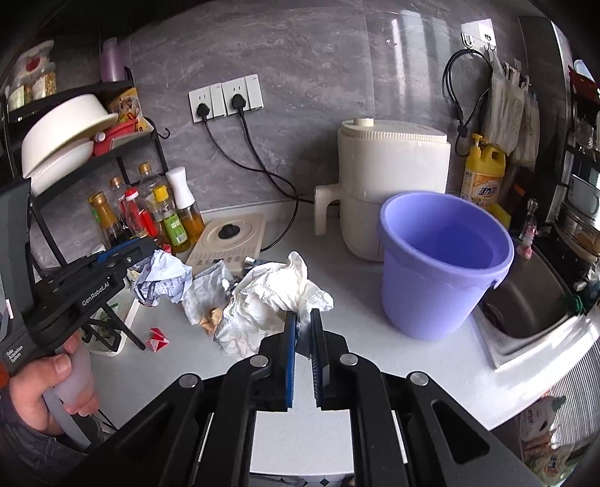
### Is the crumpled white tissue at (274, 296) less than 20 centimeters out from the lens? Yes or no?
Yes.

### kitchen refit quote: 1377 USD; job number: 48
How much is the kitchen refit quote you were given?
The kitchen refit quote is 1377 USD.

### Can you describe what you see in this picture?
A gripper reaches toward crumpled litter on a kitchen counter, with a bucket, an air fryer, bottles and a shelf rack around it and a sink to the right.

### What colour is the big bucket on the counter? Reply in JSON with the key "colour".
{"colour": "purple"}

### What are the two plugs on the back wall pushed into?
They are pushed into the white sockets on the wall.

